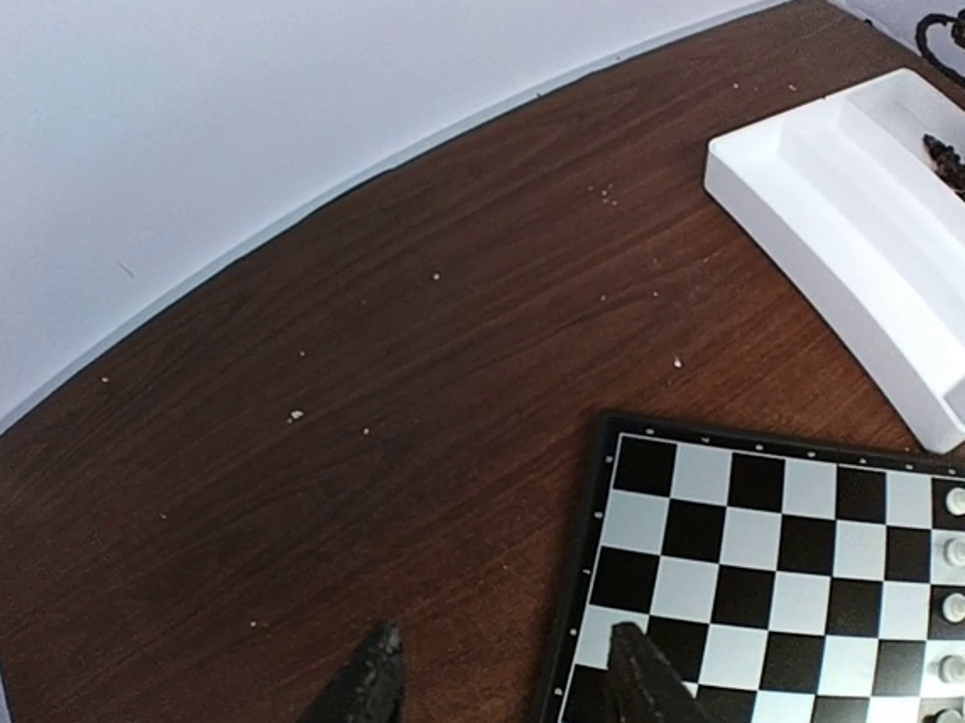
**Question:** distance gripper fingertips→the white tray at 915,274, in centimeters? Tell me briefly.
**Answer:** 40.0 cm away.

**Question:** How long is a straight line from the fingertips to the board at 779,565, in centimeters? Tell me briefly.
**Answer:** Something like 22.8 cm.

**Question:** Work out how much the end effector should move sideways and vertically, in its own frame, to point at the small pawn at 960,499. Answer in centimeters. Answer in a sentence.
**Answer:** You'd move 26.3 cm right and 9.1 cm down.

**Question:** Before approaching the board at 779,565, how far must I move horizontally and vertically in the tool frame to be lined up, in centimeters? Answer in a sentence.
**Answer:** The gripper should go 14.4 cm right and 12.0 cm down.

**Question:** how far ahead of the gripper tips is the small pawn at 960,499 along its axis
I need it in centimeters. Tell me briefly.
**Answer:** About 13.0 cm along the axis.

